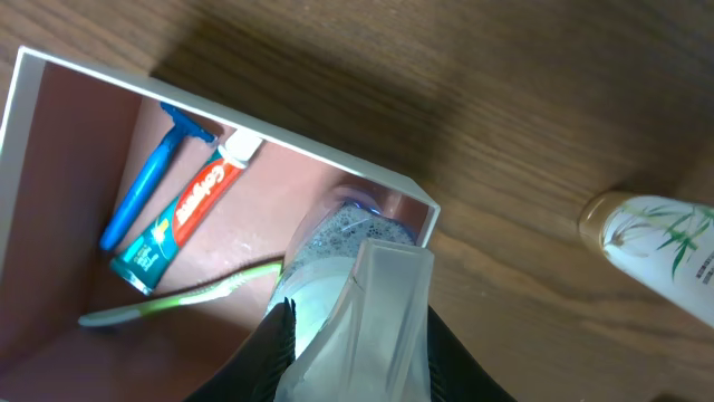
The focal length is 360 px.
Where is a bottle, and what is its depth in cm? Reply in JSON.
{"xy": [648, 230], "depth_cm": 19.3}
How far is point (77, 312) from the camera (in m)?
0.255
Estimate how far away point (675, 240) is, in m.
0.177
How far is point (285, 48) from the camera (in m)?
0.231
